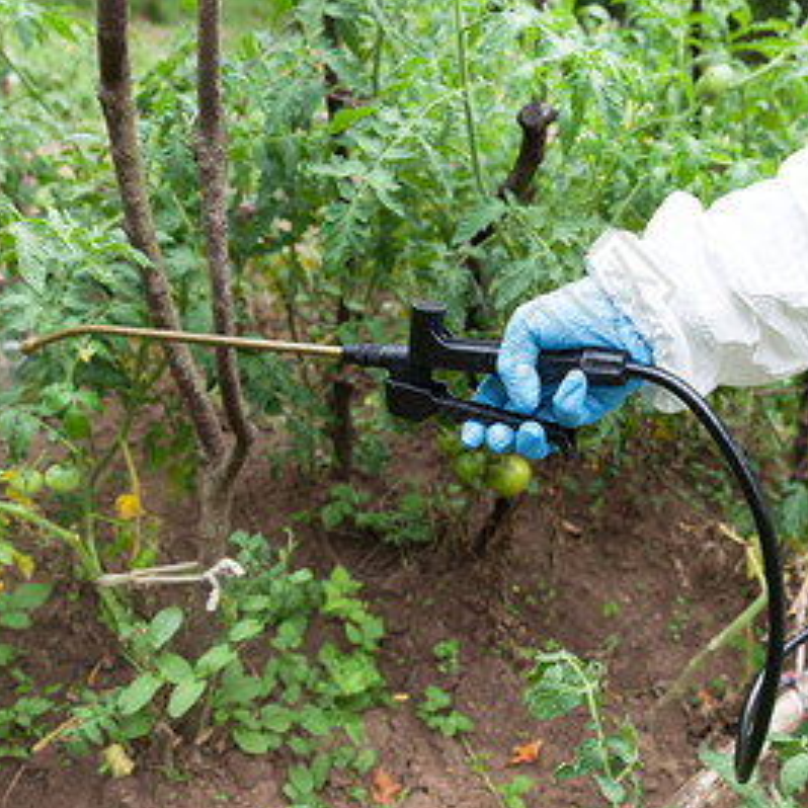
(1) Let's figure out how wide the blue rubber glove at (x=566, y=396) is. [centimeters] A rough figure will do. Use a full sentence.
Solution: The breadth of the blue rubber glove at (x=566, y=396) is about 8cm.
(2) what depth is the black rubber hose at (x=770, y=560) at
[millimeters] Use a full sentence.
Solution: Measured from the camera, the black rubber hose at (x=770, y=560) is 570mm away.
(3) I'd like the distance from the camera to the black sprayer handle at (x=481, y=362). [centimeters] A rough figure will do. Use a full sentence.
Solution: The black sprayer handle at (x=481, y=362) has a depth from the camera of 61cm.
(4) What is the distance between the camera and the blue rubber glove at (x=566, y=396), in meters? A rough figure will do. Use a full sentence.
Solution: From the lens, the blue rubber glove at (x=566, y=396) is about 0.61m away.
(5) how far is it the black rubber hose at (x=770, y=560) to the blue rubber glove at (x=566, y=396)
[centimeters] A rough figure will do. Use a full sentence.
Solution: The real-world distance between the black rubber hose at (x=770, y=560) and the blue rubber glove at (x=566, y=396) is approximately 15cm.
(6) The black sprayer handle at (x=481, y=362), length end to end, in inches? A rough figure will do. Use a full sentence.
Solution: The real-world length of the black sprayer handle at (x=481, y=362) comes to approximately 7in.
